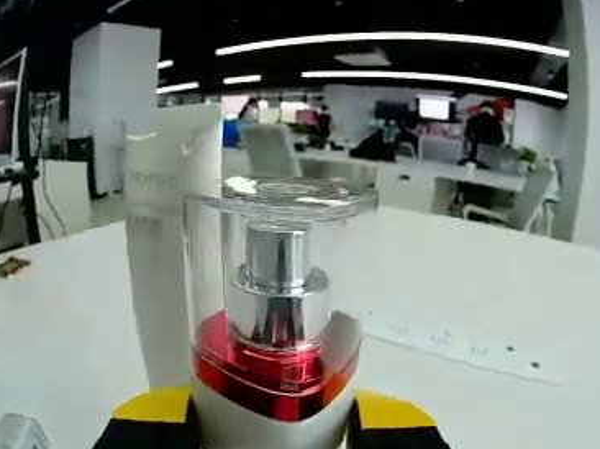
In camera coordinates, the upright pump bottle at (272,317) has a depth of 2.9 in.
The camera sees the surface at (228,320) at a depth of 3.1 in.
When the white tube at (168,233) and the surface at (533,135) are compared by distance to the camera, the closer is the white tube at (168,233).
